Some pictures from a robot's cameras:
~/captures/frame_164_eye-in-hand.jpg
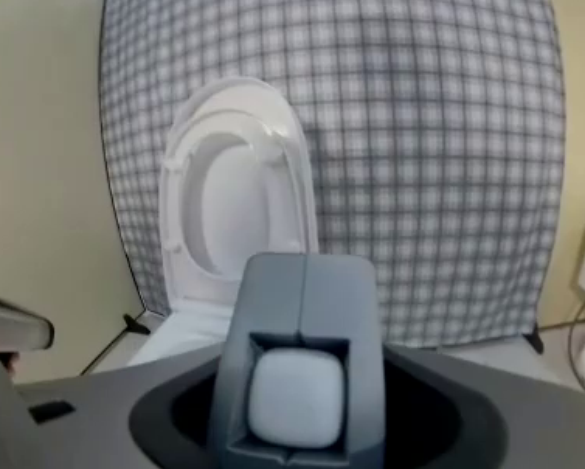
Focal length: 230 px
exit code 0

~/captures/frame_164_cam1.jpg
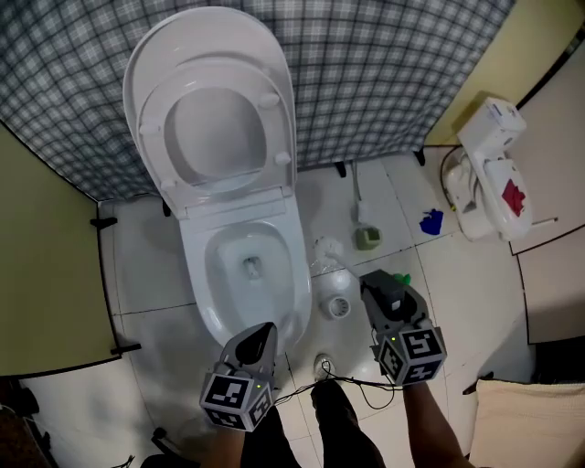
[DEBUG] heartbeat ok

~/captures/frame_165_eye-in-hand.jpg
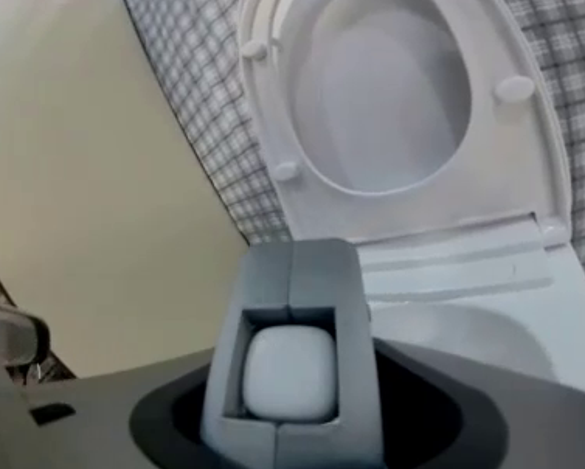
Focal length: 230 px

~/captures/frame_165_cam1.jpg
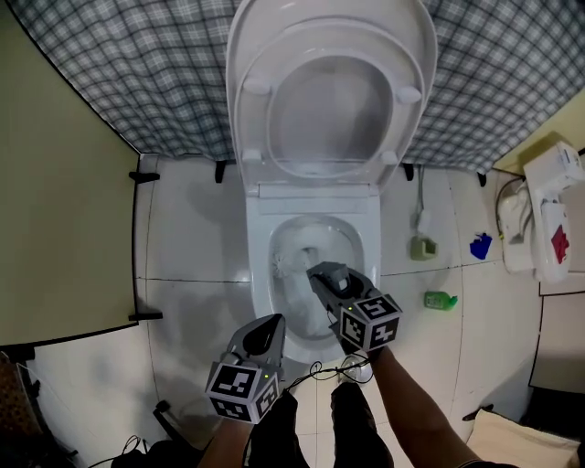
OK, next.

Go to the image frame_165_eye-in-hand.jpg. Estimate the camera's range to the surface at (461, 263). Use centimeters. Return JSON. {"answer_cm": 23.2}
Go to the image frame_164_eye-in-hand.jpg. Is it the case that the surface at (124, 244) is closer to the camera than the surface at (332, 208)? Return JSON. {"answer": false}
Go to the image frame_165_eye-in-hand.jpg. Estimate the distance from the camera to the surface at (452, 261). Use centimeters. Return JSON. {"answer_cm": 24.1}
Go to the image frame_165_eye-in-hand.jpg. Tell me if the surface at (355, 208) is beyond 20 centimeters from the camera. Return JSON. {"answer": true}
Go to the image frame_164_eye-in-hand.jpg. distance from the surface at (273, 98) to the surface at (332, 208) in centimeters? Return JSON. {"answer_cm": 36.7}
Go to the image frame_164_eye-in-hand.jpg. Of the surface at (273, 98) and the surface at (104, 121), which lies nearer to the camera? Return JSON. {"answer": "surface at (273, 98)"}
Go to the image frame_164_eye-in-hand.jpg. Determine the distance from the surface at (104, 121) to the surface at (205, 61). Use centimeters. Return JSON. {"answer_cm": 69.0}
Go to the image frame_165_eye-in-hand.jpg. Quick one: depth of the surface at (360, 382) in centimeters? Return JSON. {"answer_cm": 6.0}
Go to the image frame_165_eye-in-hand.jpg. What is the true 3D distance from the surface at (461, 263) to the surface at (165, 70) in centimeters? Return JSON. {"answer_cm": 122.7}
